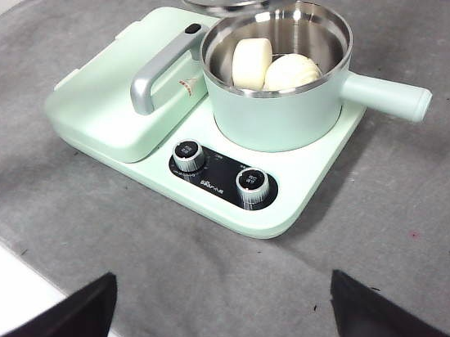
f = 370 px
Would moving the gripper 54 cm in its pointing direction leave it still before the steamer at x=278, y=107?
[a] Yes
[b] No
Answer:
b
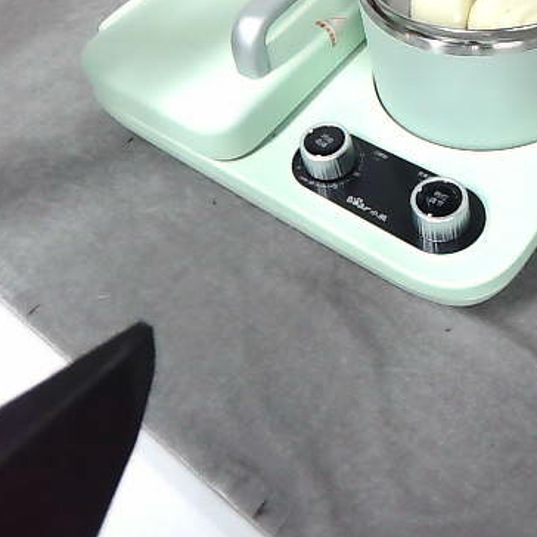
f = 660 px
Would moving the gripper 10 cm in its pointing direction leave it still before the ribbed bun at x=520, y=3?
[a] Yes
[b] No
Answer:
a
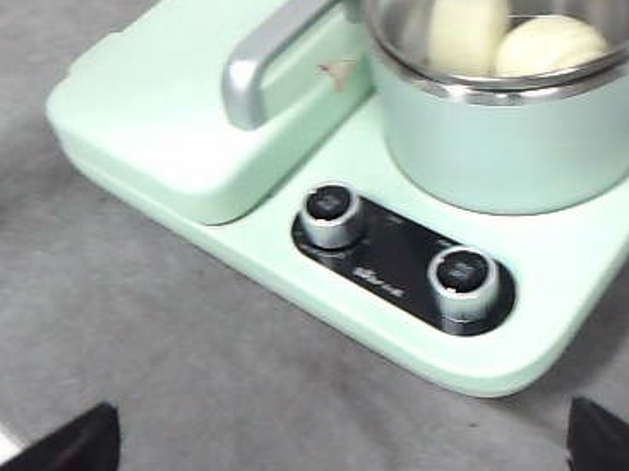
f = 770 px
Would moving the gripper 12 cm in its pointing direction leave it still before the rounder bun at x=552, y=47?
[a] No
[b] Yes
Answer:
b
